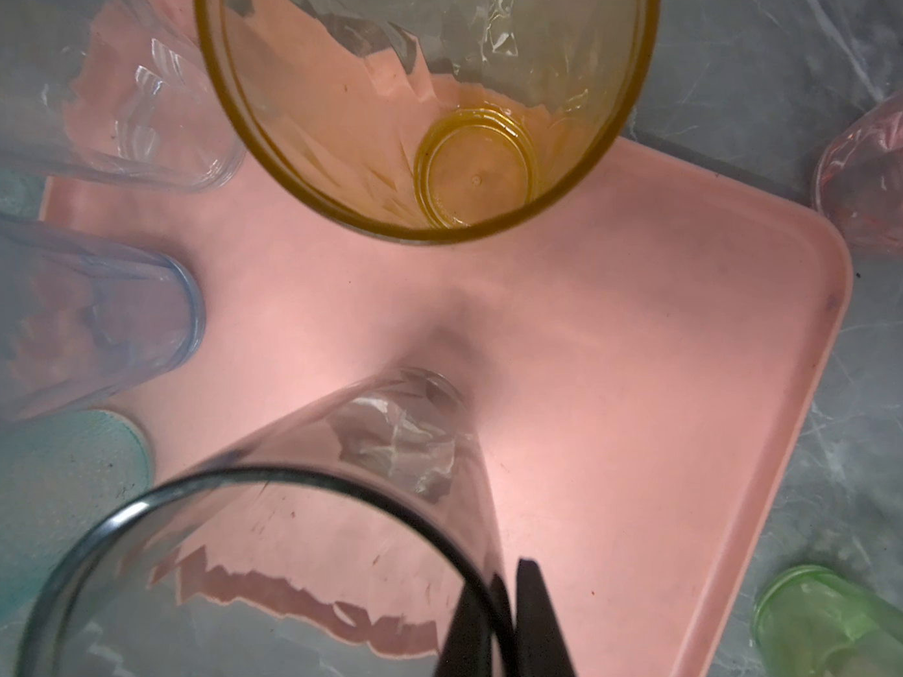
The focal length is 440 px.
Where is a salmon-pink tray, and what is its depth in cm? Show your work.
Position in the image: (629, 330)
Edges: (43, 215), (773, 494)
Span in pixels = sqrt((773 - 43)^2 + (494 - 215)^2) = 781 px
Actual span ≈ 39.4 cm
Depth = focal length * actual span / span in pixels = 440 * 39.4 / 781 = 22.2 cm
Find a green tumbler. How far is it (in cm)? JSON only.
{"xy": [867, 676], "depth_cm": 17.0}
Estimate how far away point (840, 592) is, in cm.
21.0
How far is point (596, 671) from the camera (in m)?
0.24
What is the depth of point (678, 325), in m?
0.22
